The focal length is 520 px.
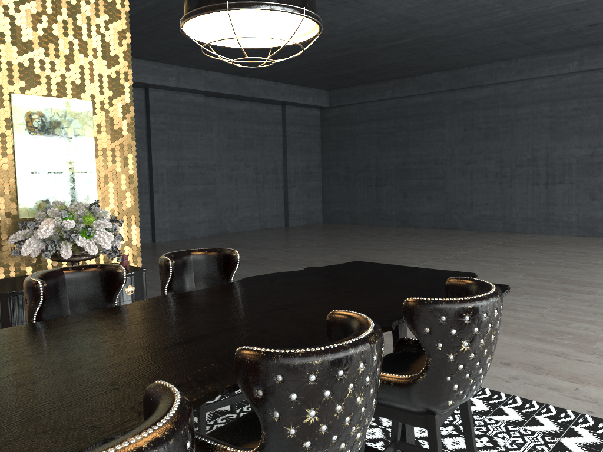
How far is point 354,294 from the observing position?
2.68 meters

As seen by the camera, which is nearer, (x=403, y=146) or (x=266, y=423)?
(x=266, y=423)

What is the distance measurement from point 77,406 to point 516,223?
13.4m

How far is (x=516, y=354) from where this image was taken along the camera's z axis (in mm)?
4398

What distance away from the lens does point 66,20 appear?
4.80 meters

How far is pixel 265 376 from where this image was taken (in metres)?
1.29

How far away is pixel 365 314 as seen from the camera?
7.49 feet

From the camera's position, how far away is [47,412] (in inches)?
54.3

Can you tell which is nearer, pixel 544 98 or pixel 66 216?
pixel 66 216

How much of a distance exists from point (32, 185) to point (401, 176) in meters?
12.2

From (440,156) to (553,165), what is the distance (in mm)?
3020

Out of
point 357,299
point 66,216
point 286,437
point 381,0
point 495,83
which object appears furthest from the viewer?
point 495,83

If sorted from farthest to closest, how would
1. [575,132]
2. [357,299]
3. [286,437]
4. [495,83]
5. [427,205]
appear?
[427,205] > [495,83] > [575,132] > [357,299] > [286,437]

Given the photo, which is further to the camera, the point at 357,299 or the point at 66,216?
the point at 66,216

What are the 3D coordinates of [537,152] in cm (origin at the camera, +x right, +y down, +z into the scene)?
(580, -167, 1285)

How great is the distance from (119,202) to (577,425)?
14.2ft

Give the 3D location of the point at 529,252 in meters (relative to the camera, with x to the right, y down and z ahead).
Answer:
(4.36, 0.61, 10.00)

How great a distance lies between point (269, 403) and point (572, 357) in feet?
12.6

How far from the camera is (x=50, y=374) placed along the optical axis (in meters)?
1.65

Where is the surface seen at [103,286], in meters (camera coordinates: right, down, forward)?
(-1.04, 0.35, 2.73)

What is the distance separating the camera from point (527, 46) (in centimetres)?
1161

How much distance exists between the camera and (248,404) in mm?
3532

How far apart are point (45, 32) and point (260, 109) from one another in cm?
1122
